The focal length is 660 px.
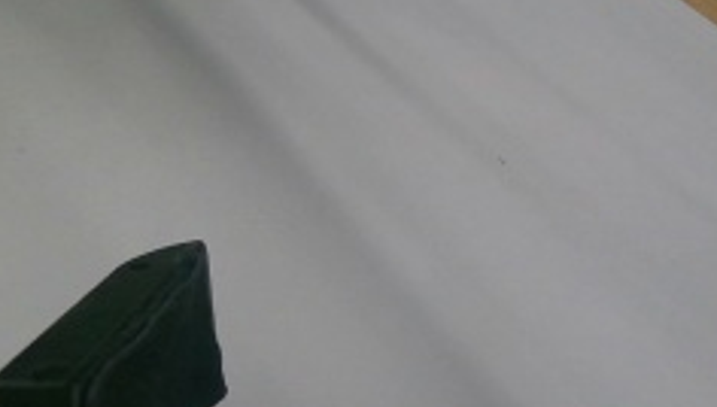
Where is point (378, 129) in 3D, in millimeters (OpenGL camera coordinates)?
(9, 29, -266)

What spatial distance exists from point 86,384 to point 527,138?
0.24 metres

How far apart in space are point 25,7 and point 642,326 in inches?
10.29

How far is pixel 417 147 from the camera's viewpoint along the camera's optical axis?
0.26m

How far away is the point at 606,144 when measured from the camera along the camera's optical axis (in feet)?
0.95

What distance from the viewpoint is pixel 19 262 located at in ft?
0.64

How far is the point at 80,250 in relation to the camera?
0.20 m

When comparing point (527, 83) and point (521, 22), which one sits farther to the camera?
point (521, 22)

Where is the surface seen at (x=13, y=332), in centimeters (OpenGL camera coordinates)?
(-9.0, -3.4, -18.0)

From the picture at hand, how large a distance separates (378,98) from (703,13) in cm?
28.9

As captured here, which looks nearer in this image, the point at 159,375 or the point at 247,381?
the point at 159,375

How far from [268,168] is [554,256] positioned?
10.8cm

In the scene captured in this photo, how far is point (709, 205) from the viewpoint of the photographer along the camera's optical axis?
277 mm

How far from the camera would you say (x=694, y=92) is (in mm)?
337

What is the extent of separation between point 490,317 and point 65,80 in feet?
0.56

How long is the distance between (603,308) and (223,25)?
19.2 cm

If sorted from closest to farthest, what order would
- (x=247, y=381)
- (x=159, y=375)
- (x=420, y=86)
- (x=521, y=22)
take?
(x=159, y=375), (x=247, y=381), (x=420, y=86), (x=521, y=22)

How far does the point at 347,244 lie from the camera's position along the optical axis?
0.22m

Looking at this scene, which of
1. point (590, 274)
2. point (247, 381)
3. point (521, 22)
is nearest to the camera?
point (247, 381)

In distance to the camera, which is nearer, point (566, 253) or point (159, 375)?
point (159, 375)

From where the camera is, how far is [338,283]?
0.694 feet

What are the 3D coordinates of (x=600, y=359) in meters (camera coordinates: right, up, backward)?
(0.081, -0.052, -0.211)

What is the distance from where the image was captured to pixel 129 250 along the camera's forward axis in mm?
204
